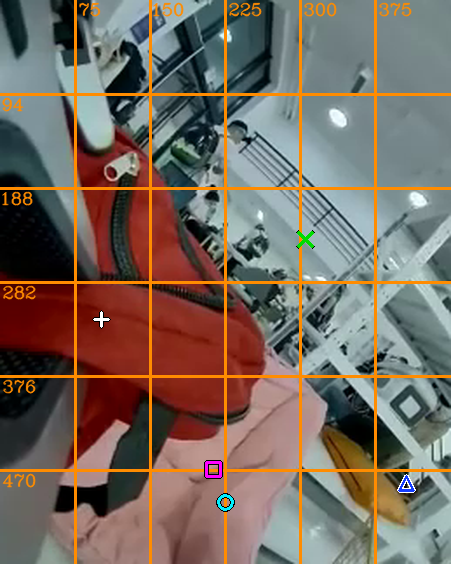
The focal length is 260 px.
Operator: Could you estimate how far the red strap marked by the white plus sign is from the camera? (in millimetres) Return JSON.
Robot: {"answer_mm": 87}
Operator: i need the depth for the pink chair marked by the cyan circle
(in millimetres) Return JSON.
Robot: {"answer_mm": 547}
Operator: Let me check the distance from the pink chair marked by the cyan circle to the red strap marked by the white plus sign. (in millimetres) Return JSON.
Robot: {"answer_mm": 717}
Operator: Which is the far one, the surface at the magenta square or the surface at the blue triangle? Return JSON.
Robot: {"answer": "surface at the blue triangle"}
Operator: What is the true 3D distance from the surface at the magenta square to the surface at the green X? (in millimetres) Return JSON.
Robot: {"answer_mm": 6092}
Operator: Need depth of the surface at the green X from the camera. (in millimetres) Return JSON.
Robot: {"answer_mm": 6247}
